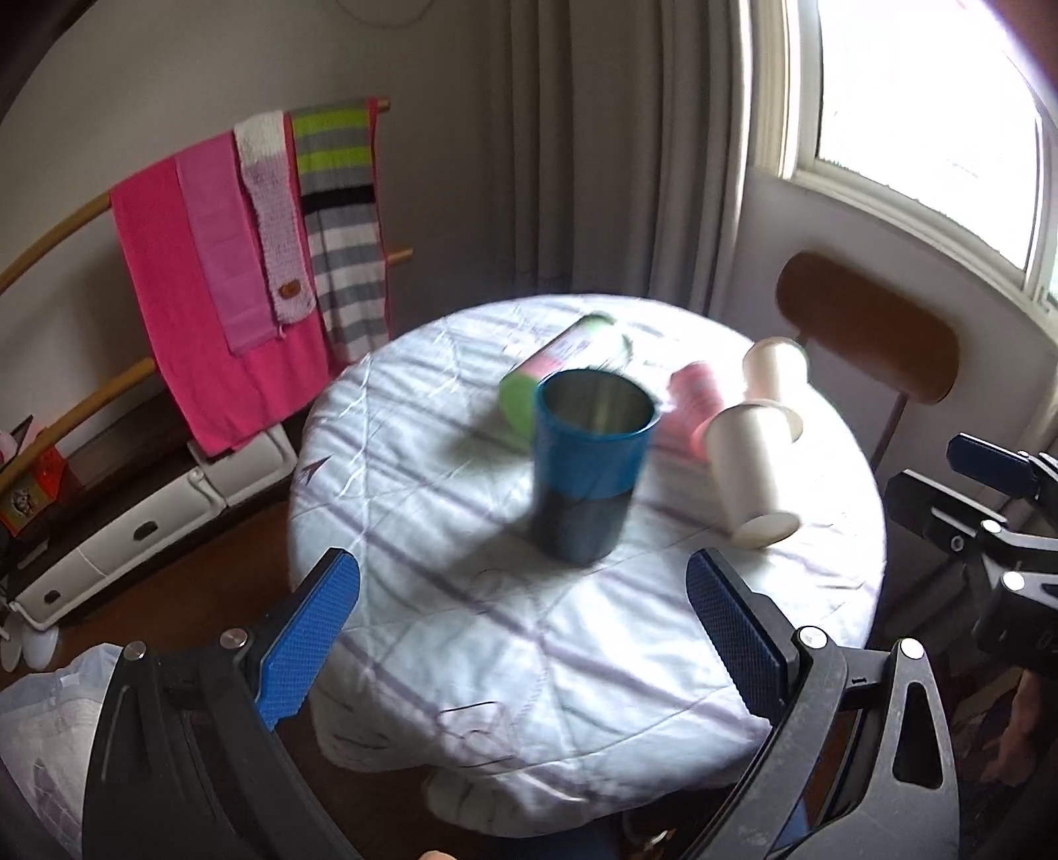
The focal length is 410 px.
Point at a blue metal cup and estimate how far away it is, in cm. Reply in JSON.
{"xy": [596, 419], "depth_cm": 22.7}
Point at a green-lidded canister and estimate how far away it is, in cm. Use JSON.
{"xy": [593, 341], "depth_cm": 34.1}
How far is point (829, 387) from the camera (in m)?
0.724
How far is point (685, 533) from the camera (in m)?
0.263
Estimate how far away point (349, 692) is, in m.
0.198
